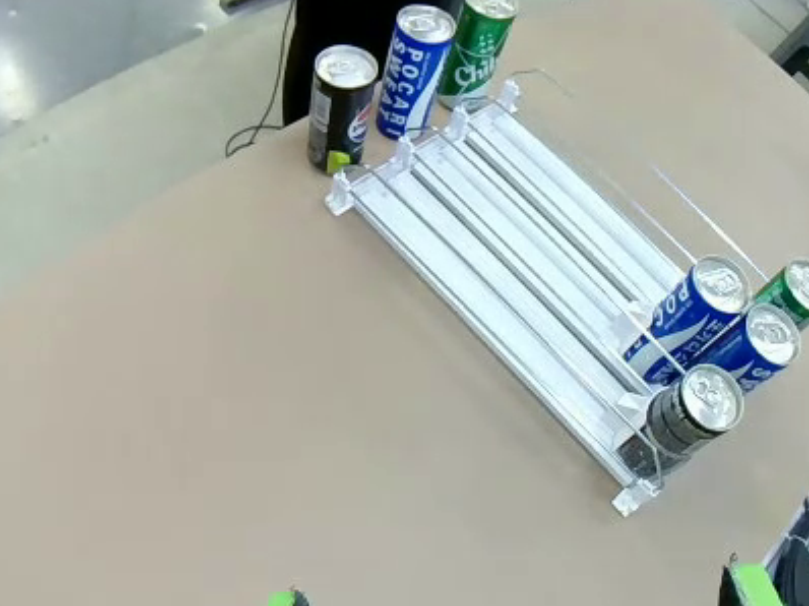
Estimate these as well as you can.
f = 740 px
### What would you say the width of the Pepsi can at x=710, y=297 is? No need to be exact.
50 millimeters.

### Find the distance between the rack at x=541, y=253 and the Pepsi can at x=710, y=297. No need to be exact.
191 millimeters.

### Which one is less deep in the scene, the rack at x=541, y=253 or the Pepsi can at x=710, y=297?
The Pepsi can.

